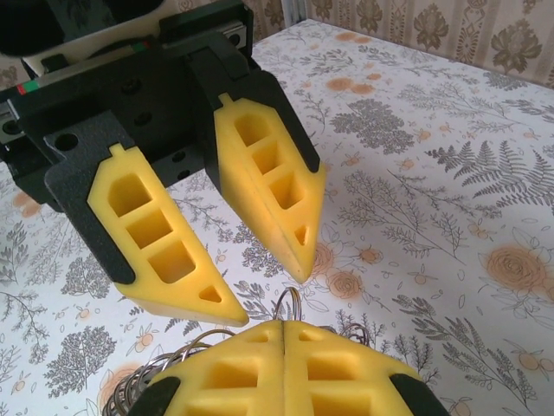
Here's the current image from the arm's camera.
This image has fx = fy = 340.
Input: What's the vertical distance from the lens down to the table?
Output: 27.3 cm
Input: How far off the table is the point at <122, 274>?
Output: 20.2 cm
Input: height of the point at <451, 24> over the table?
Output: 3.4 cm
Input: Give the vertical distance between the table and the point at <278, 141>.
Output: 20.6 cm
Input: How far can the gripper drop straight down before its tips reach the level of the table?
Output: 18.2 cm
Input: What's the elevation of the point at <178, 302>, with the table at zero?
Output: 19.1 cm
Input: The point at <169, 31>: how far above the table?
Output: 23.6 cm
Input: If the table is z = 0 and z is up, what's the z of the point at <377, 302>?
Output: 0.0 cm
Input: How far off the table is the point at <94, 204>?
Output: 21.5 cm
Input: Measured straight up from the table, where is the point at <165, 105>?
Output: 21.7 cm
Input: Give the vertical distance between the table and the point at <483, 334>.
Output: 0.0 cm
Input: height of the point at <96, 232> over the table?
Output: 21.1 cm
